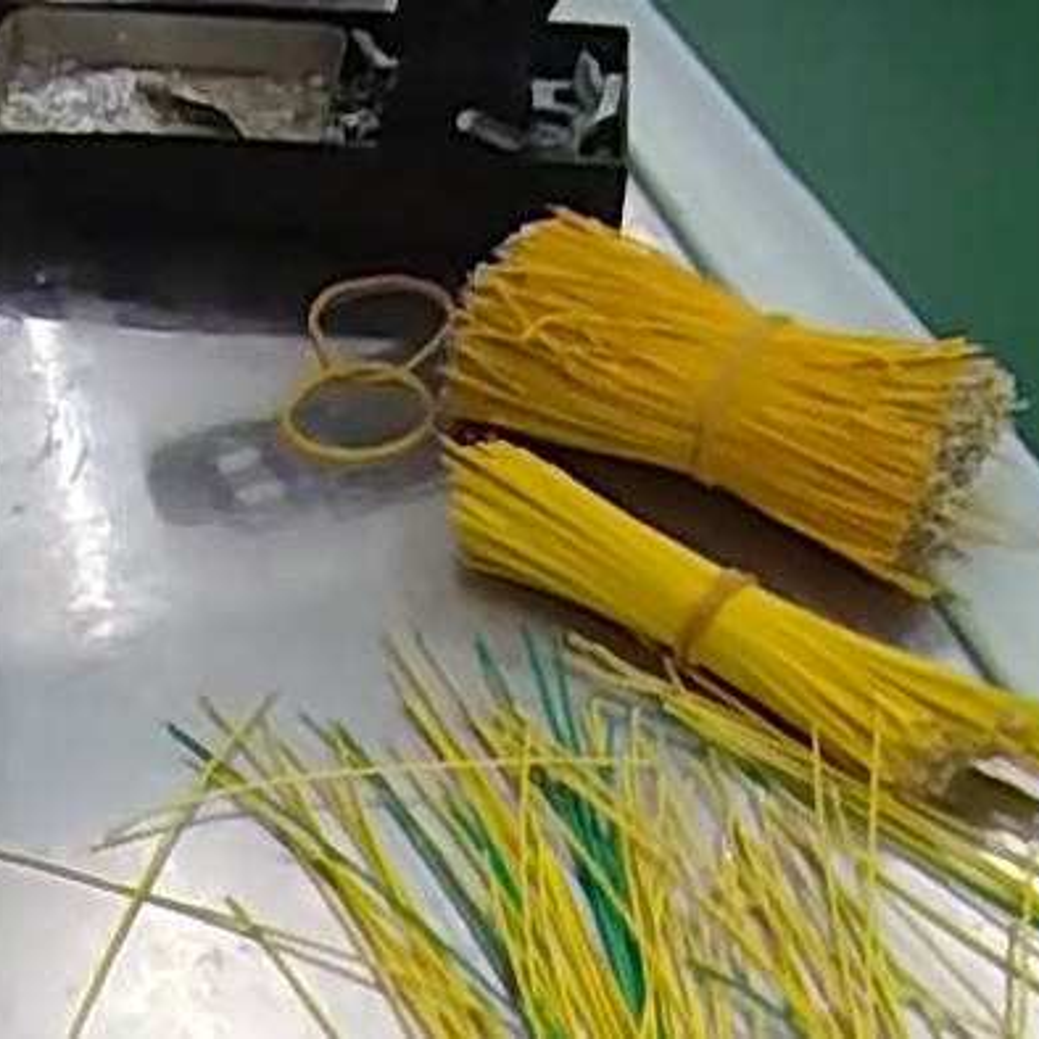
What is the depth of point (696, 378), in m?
0.327
